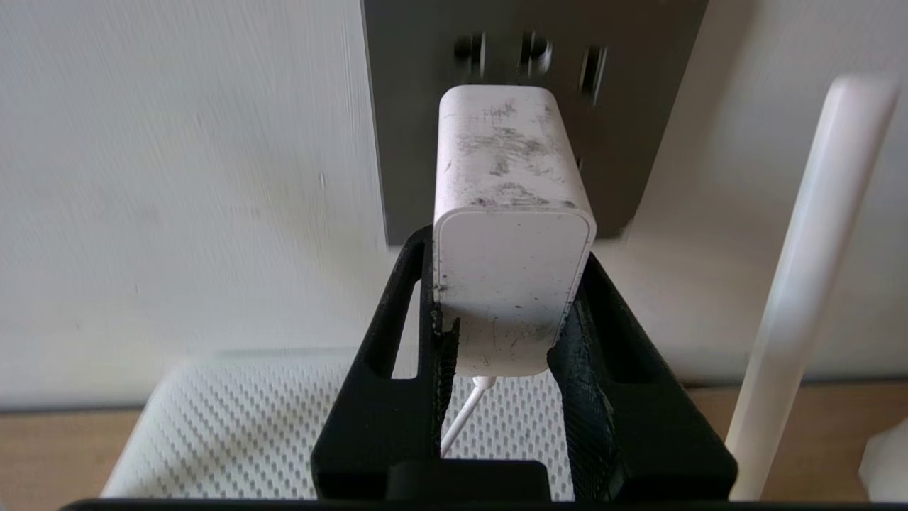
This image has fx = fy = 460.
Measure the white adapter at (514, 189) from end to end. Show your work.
Real size ~ 7.1 cm
Edges: (510, 375), (517, 86)
Size in pixels = sqrt((517 - 510)**2 + (375 - 86)**2) = 289 px
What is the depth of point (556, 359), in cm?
10.6
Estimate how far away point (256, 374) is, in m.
0.202
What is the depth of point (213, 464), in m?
0.175
